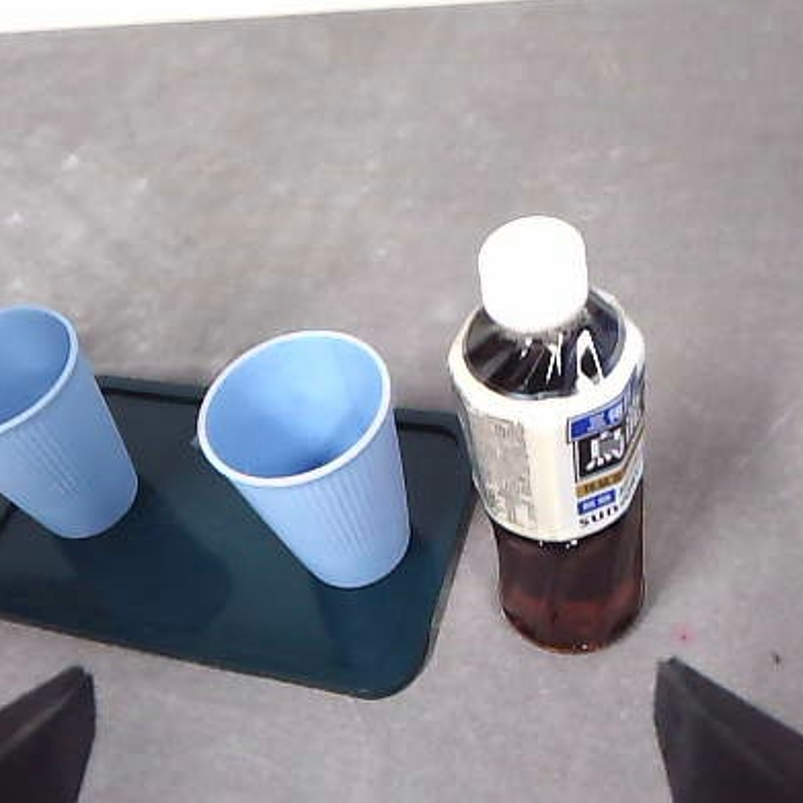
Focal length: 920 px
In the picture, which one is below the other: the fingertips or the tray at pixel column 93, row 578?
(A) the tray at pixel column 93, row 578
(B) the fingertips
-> B
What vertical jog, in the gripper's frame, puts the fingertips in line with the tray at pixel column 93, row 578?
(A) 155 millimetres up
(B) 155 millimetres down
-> B
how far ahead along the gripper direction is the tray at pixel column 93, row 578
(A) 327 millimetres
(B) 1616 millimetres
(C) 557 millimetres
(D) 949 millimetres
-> A
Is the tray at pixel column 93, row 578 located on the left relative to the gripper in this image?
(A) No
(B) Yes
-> B
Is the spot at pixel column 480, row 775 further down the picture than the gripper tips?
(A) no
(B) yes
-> B
